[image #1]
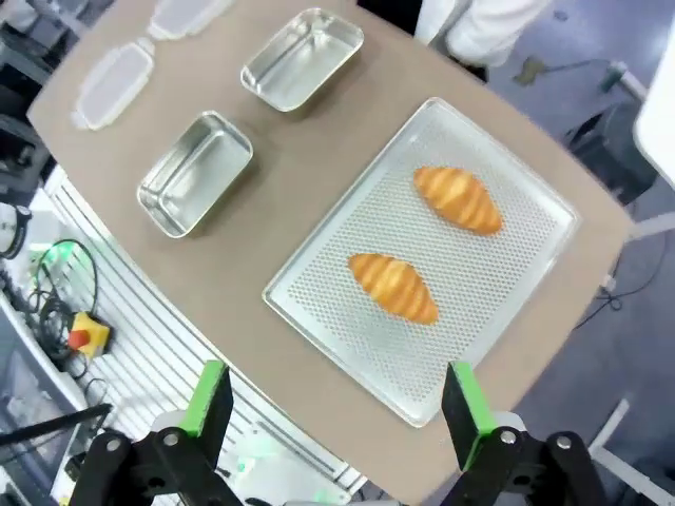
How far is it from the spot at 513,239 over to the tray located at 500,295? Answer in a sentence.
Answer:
The estimated distance from the tray located at 500,295 to the spot at 513,239 is 0.086 meters.
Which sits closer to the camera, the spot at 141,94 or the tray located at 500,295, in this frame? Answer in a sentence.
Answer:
Of the spot at 141,94 and the tray located at 500,295, the lower depth value goes to the tray located at 500,295.
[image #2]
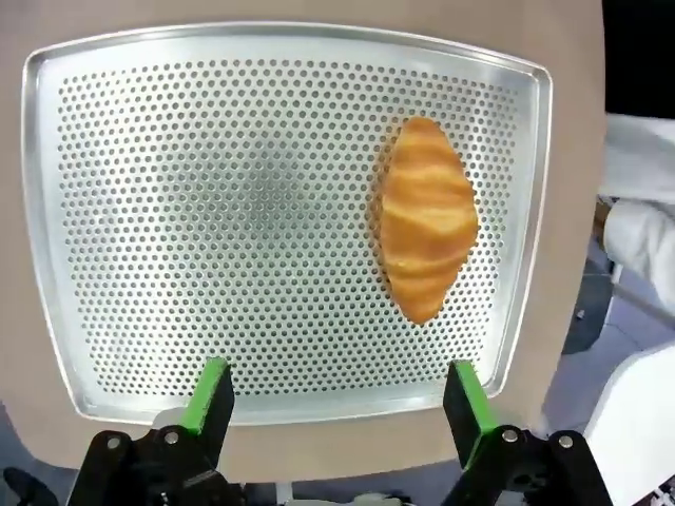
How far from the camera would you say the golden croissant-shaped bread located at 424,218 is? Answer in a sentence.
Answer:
The golden croissant-shaped bread located at 424,218 sits 0.231 meters from the camera.
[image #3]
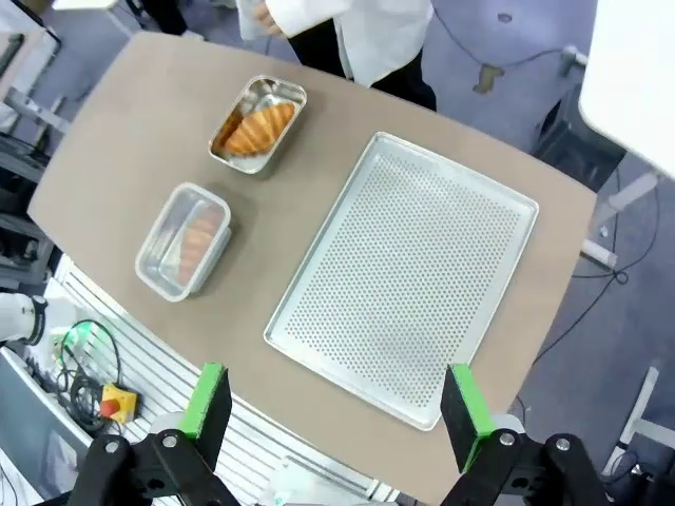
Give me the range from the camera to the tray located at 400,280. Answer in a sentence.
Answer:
By my estimate, the tray located at 400,280 is 0.596 meters from the camera.
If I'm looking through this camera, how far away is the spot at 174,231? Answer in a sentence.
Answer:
The range from the camera to the spot at 174,231 is 0.668 meters.
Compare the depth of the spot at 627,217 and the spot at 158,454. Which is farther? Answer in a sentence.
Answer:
Of the spot at 627,217 and the spot at 158,454, the camera is farther from the spot at 627,217.
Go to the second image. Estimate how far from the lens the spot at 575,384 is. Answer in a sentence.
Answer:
The spot at 575,384 is at a depth of 1.679 meters.
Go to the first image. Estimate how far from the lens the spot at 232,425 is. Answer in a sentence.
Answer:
By my estimate, the spot at 232,425 is 0.689 meters from the camera.
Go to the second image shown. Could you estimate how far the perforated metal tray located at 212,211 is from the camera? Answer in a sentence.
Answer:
The depth of the perforated metal tray located at 212,211 is 0.251 meters.
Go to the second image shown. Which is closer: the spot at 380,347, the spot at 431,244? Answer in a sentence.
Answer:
Of the spot at 380,347 and the spot at 431,244, the shallower in depth is the spot at 431,244.
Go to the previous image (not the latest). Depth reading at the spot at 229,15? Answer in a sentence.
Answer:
The distance from the camera to the spot at 229,15 is 0.213 meters.
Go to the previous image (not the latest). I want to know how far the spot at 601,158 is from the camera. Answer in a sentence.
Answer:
The distance from the camera to the spot at 601,158 comes out to 0.297 meters.
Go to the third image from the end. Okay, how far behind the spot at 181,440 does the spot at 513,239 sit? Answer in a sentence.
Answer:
Along the depth axis, the spot at 513,239 lies beyond the spot at 181,440 by 0.445 meters.
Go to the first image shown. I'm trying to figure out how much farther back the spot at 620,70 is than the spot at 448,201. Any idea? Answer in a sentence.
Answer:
The offset in depth of the spot at 620,70 relative to the spot at 448,201 is 0.753 meters.
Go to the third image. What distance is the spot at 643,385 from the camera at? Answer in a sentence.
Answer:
The estimated depth of the spot at 643,385 from the camera is 1.193 meters.
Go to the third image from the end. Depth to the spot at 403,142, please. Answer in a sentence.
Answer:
The depth at the spot at 403,142 is 0.561 meters.
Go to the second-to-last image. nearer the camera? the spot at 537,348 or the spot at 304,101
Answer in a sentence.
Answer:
Between the spot at 537,348 and the spot at 304,101, the one that comes first in depth is the spot at 304,101.
